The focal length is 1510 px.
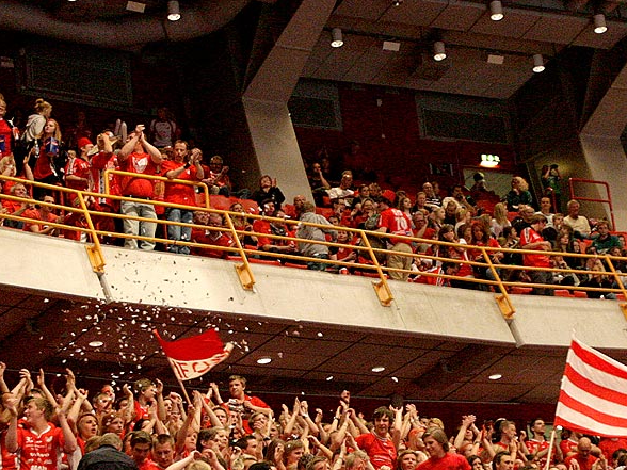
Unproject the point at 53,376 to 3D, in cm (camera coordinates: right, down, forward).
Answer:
(-303, 167, 1797)

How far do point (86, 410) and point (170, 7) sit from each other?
40.0 ft

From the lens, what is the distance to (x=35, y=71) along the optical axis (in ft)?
78.0

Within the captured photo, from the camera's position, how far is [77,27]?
76.4ft

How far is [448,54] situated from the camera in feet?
83.9

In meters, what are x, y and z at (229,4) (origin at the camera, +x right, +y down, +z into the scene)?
(-1.24, -3.45, 23.04)

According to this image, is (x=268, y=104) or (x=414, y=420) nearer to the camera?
(x=414, y=420)

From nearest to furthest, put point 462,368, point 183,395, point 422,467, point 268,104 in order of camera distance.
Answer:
1. point 422,467
2. point 183,395
3. point 462,368
4. point 268,104

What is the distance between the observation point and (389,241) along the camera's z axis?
19920 millimetres

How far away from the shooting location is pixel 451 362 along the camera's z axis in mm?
19764

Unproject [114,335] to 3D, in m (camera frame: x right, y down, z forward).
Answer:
(-2.24, 1.14, 17.30)

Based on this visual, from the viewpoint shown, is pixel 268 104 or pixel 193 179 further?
pixel 268 104

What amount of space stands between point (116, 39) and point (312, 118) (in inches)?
156

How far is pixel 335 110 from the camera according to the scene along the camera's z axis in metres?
26.2

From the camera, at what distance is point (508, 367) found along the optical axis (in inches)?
785

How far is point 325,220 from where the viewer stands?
20170mm

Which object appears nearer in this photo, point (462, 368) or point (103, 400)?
point (103, 400)

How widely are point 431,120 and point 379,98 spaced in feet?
3.38

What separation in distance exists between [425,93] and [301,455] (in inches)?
637

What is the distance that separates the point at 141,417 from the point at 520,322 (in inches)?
317

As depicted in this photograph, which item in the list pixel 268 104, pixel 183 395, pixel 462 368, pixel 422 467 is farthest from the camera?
pixel 268 104

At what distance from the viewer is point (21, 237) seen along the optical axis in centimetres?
1638

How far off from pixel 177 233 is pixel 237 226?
36.3 inches
